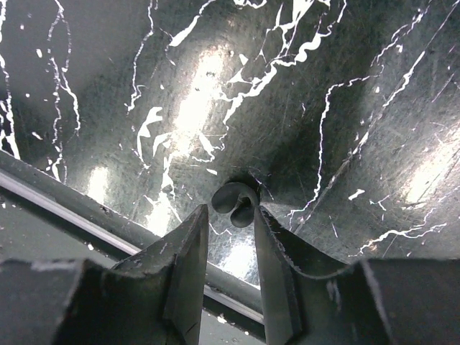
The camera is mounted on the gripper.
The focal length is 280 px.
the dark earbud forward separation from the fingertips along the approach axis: 1.2 centimetres
